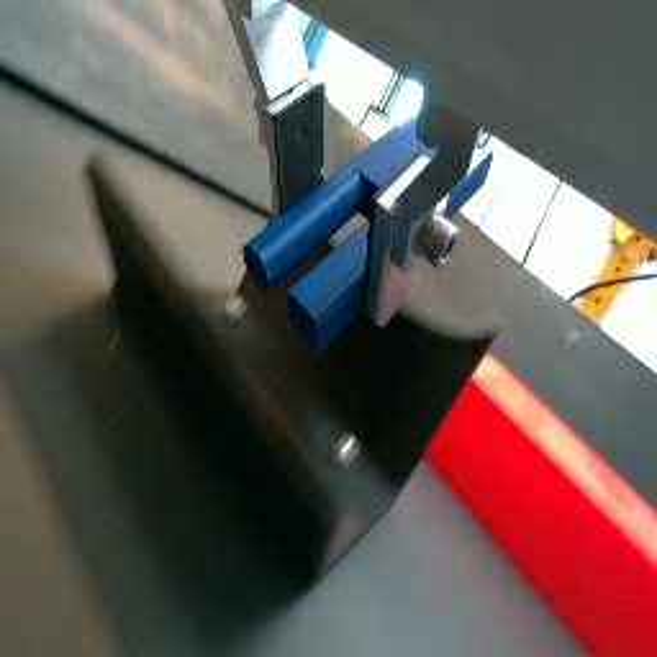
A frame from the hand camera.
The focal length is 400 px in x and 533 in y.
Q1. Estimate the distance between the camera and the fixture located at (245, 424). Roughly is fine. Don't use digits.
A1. Ten centimetres

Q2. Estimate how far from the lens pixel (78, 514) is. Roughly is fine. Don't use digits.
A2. Nine centimetres

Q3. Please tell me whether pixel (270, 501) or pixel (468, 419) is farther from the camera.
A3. Pixel (468, 419)

